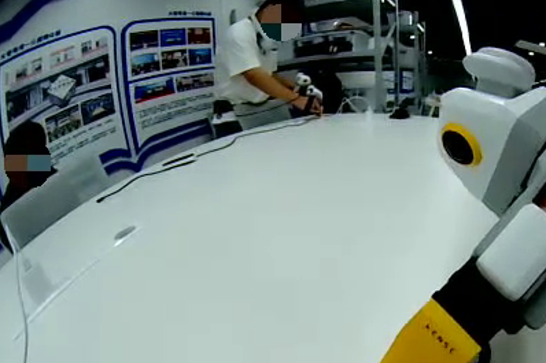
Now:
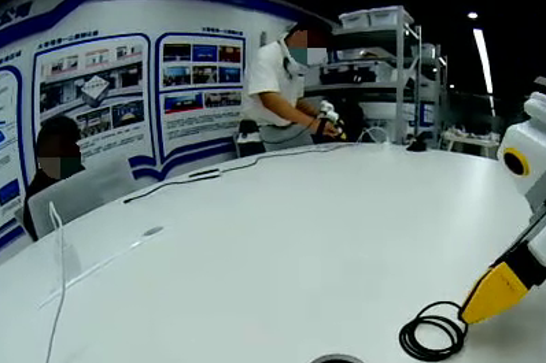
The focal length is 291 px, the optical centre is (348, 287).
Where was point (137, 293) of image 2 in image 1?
[109, 314]
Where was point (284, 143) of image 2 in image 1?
[261, 118]
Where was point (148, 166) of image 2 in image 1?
[123, 159]
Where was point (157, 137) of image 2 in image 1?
[129, 128]
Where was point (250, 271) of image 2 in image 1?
[229, 276]
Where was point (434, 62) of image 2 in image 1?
[411, 29]
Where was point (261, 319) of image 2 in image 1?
[246, 340]
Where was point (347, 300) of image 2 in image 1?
[346, 307]
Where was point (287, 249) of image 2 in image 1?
[270, 244]
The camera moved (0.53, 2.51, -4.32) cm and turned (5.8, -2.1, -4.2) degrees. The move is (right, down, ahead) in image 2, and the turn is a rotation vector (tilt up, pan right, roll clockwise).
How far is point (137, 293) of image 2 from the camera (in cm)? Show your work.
Match in image 1: (109, 314)
Lens distortion: too large to triangulate
Depth ≈ 26.7 cm
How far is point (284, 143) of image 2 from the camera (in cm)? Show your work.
Match in image 1: (261, 118)
Lens distortion: too large to triangulate
Depth ≈ 148.1 cm
